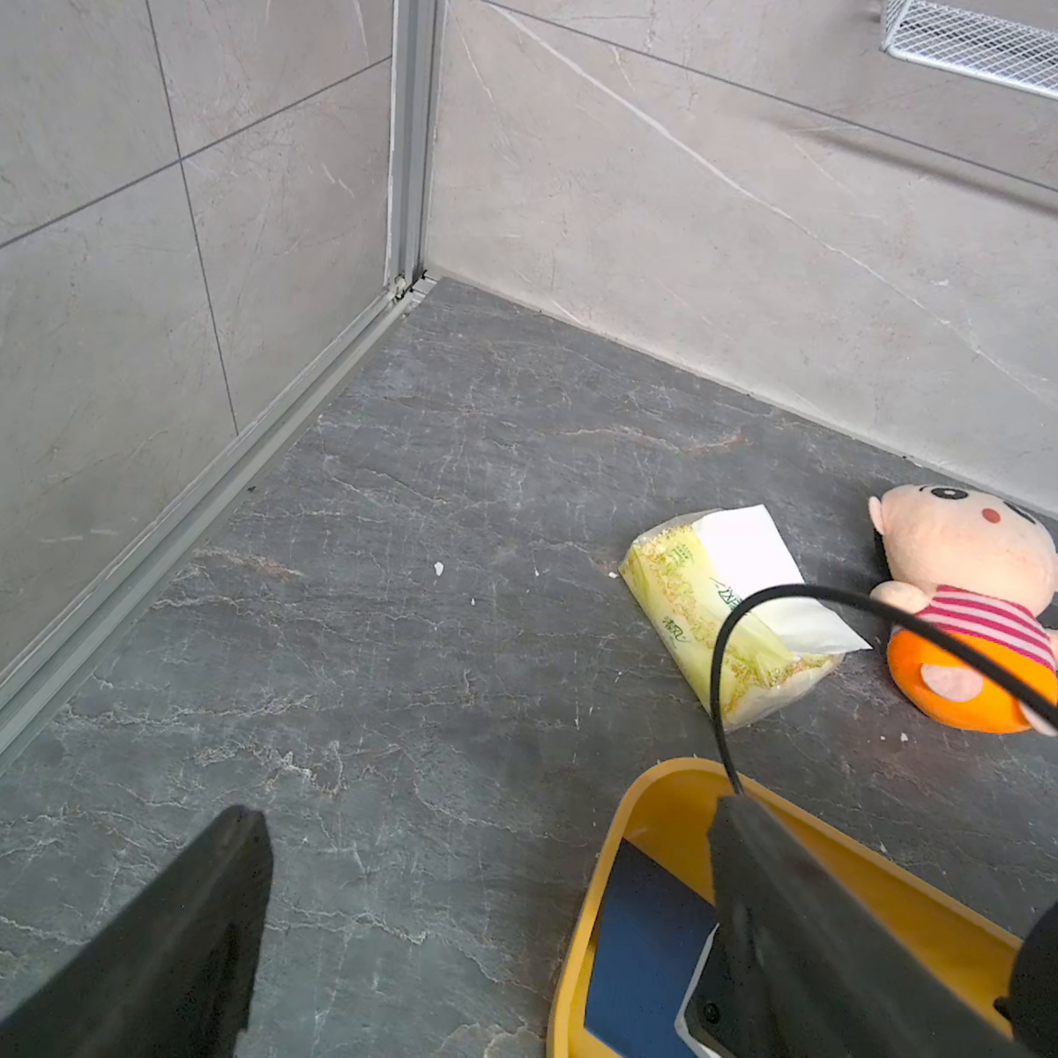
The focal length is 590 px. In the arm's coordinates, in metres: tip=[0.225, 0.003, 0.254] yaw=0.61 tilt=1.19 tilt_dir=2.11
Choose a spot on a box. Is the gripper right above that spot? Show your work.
Box: pixel (651, 788)
Going straight down, the gripper lands at: (404, 980)
Offset right in the picture ≈ 0.110 m
Offset up in the picture ≈ 0.067 m
Picture right, in the arm's axes = (cos(yaw), sin(yaw)) = (cos(0.61), sin(0.61)) = (0.820, 0.573)
Picture up, in the arm's axes = (-sin(yaw), cos(yaw)) = (-0.573, 0.820)
Move = offset right · picture right + offset up · picture up = 0.110 · (0.820, 0.573) + 0.067 · (-0.573, 0.820) = (0.052, 0.118) m
New position = tip + move = (0.225, 0.003) + (0.052, 0.118) = (0.277, 0.121) m
Distance to move = √(0.052² + 0.118²) = 0.129 m
Lined up (within 0.02 m)? 0.129 ≥ 0.02, so no
